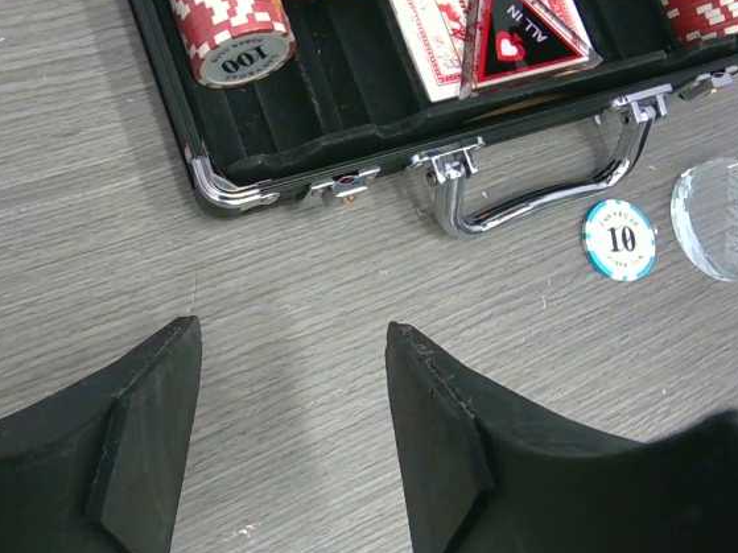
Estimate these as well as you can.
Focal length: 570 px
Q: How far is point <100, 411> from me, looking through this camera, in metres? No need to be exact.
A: 0.08 metres
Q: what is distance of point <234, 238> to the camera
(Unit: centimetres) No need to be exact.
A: 22 centimetres
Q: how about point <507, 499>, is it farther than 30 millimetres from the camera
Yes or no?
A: yes
